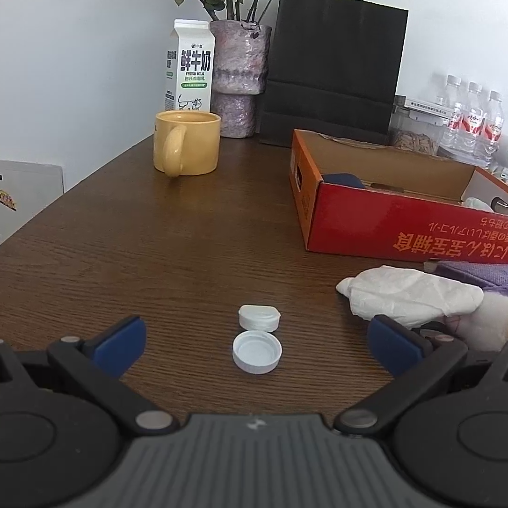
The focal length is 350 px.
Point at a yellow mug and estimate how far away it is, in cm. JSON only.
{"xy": [185, 138], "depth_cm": 44.2}
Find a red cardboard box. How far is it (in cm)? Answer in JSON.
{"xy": [409, 214], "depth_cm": 30.6}
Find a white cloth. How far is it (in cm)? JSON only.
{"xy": [414, 298], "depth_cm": 22.7}
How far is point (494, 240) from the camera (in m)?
0.321
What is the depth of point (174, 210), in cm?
37.7
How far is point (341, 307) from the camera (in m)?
0.265
